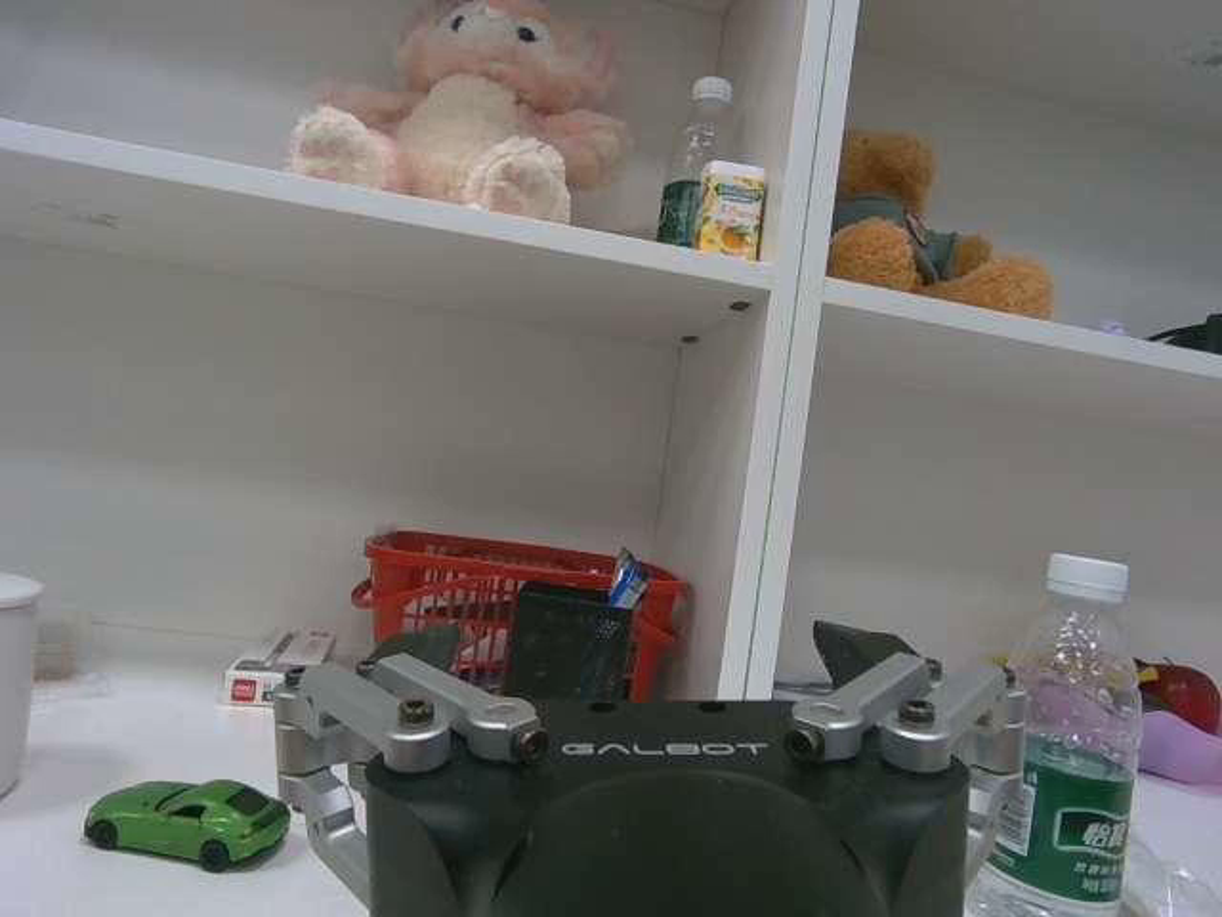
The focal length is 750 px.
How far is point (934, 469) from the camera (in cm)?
79.5
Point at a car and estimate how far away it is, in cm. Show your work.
Position in the image: (186, 820)
Edges: (84, 826), (289, 826)
Apparent span = 289 - 84 = 205 px
True span ~ 8.2 cm
Distance = focal length * true span / apparent span = 750 * 8.2 / 205 = 30.0 cm
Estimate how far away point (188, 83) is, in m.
0.677
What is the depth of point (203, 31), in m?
0.679
